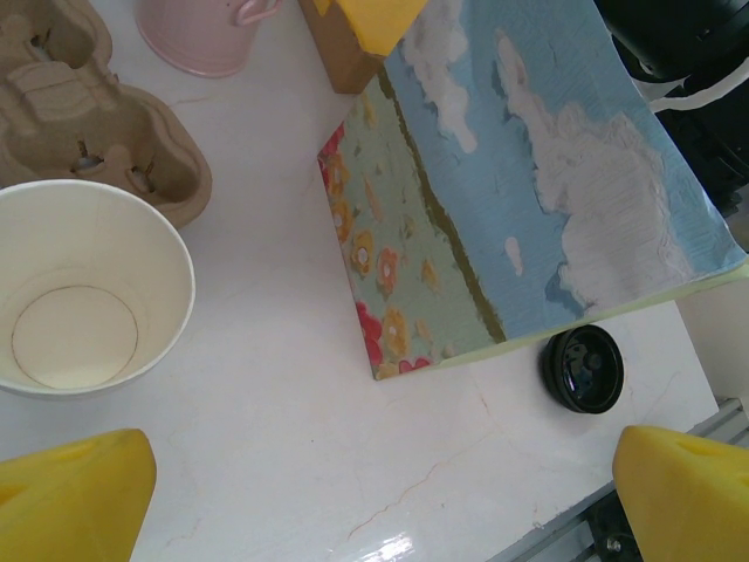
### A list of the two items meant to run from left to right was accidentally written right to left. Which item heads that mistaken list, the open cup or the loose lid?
The loose lid.

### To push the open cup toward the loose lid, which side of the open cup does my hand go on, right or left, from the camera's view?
Left.

